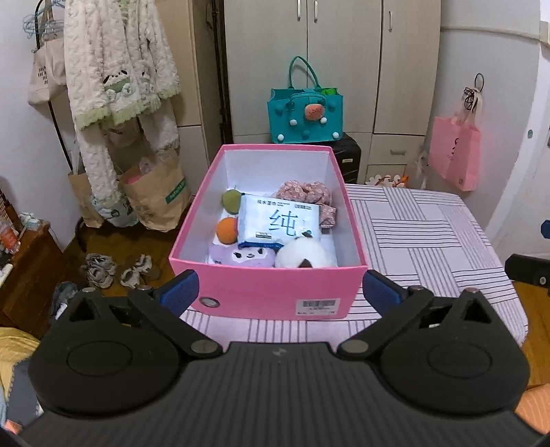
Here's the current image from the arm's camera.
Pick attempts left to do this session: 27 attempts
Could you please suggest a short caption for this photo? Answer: Open bin of items on a striped tablecloth
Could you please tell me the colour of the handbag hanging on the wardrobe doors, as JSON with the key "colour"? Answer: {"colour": "teal"}
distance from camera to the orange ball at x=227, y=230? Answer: That's 39.9 cm.
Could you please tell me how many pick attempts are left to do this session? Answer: There are 27 attempts left to do.
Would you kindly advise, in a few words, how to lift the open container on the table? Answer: Hold opposite sides, keeping it level.
